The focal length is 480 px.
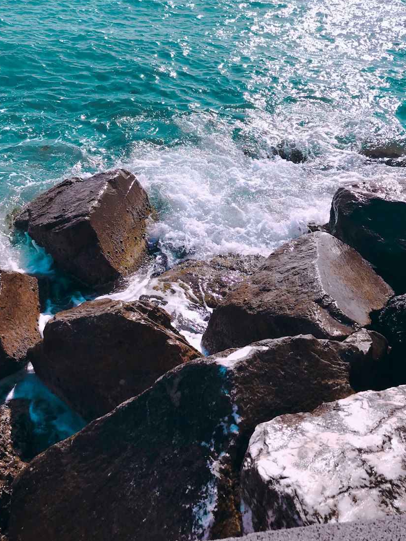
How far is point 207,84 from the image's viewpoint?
1132 cm

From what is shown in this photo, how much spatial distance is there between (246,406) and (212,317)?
2023mm

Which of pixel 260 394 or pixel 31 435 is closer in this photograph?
pixel 260 394

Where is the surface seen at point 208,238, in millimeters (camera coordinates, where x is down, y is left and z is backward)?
(-461, -86, -6990)

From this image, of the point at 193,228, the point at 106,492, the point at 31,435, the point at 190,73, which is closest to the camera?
the point at 106,492

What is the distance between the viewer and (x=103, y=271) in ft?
19.2

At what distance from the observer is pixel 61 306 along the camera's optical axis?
18.6 ft

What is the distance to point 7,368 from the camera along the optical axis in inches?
176

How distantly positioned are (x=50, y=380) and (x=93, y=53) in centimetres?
1081

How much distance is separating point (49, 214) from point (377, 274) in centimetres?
404

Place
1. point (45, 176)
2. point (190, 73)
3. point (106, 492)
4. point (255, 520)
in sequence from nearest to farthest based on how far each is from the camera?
point (255, 520) < point (106, 492) < point (45, 176) < point (190, 73)

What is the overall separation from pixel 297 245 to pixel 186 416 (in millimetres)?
2688

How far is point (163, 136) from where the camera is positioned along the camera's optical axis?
9.65 meters

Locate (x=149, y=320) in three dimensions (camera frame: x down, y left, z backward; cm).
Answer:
(42, 46, -412)

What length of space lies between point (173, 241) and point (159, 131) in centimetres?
391

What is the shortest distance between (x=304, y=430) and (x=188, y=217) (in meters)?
5.18

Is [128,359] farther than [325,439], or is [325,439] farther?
[128,359]

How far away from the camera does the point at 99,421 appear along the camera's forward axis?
10.2ft

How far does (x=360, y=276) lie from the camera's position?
15.7ft

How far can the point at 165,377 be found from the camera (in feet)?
9.92

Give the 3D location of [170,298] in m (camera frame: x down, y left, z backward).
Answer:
(0.32, 0.38, -5.67)

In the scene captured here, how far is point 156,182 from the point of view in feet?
26.9
